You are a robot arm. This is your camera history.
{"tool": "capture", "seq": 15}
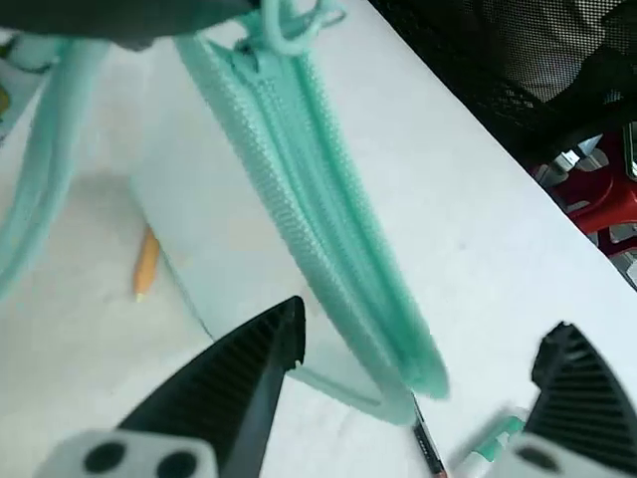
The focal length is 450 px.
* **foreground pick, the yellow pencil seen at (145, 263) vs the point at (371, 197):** The yellow pencil seen at (145, 263)
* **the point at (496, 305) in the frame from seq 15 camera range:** 39.5 cm
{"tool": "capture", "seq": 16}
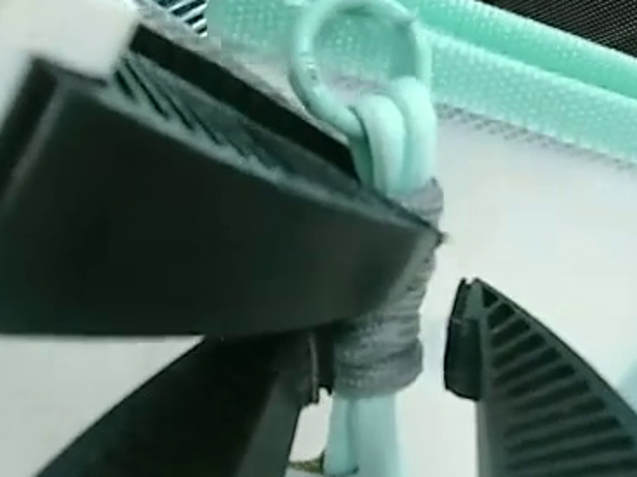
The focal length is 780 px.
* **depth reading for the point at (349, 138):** 12.1 cm
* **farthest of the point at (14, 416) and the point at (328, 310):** The point at (14, 416)
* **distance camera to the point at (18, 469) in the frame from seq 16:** 32.7 cm
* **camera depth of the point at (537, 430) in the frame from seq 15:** 7.9 cm
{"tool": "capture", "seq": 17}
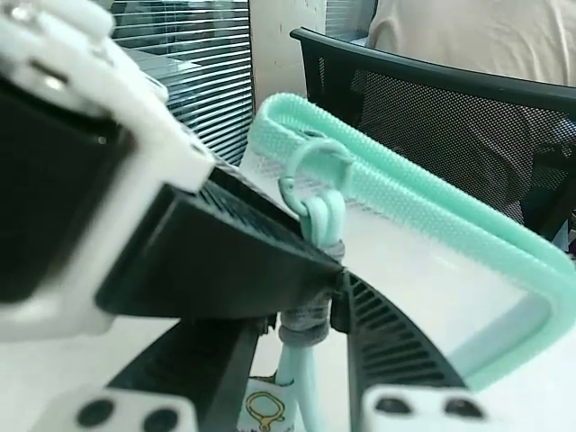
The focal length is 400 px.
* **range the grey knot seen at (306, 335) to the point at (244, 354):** 4.4 cm
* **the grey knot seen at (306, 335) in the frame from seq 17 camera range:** 14.7 cm
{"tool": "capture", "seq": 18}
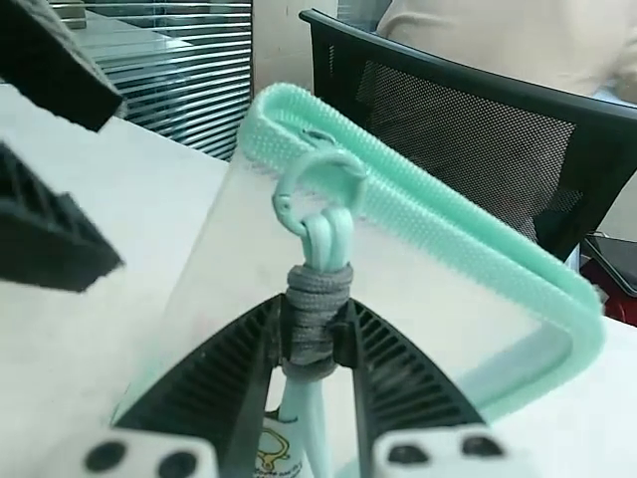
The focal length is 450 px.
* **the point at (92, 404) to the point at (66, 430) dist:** 2.0 cm
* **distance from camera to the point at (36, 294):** 34.0 cm
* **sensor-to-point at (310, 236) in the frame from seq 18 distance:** 13.5 cm
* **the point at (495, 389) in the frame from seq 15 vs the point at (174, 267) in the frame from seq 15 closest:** The point at (174, 267) in the frame from seq 15
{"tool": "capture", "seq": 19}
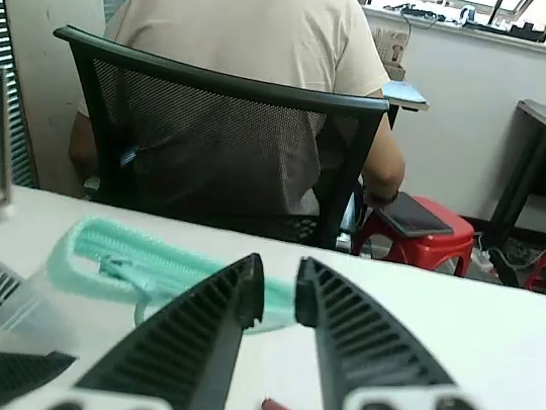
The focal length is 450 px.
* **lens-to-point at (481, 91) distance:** 209.3 cm
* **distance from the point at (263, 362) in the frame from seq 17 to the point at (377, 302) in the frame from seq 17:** 23.7 cm
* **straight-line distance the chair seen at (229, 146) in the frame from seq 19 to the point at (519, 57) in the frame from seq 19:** 186.7 cm
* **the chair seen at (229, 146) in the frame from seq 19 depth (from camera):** 68.1 cm
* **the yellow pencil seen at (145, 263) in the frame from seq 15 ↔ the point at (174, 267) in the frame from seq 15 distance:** 1.8 cm
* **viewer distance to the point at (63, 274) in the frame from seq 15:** 27.0 cm
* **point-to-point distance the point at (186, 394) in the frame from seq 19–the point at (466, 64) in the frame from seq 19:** 226.9 cm
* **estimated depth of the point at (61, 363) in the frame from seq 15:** 26.0 cm
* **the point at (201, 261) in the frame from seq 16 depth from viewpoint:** 8.0 cm
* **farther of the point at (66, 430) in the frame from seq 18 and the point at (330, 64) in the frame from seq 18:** The point at (330, 64) in the frame from seq 18
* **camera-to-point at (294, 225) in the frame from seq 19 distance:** 80.3 cm
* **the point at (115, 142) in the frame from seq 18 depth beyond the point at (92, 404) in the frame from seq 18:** 27.0 cm
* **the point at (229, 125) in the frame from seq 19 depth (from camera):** 65.0 cm
